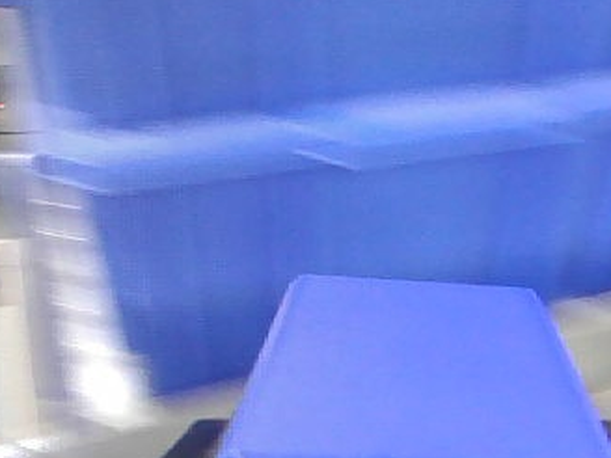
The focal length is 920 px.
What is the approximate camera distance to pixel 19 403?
53.5 centimetres

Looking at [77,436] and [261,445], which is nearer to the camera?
[261,445]

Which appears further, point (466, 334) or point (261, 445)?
point (466, 334)

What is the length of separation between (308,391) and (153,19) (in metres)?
0.35

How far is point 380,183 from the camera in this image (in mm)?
488

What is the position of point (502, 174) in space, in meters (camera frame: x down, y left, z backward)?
(-0.031, -0.110, -0.507)

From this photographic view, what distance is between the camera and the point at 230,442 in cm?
10.1

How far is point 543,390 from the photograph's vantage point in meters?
0.11

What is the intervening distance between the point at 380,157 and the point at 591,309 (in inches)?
8.29

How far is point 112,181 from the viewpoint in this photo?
0.45 metres

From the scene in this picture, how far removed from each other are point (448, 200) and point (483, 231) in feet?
0.14

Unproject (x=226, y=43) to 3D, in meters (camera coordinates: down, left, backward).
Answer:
(-0.087, 0.036, -0.445)

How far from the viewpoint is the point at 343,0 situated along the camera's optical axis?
44.7 cm

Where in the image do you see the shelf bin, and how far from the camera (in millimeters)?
(386, 49), 466 millimeters

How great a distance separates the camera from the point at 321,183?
48.0 centimetres

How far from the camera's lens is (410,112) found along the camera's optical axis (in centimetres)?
48.1

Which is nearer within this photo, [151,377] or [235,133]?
[235,133]
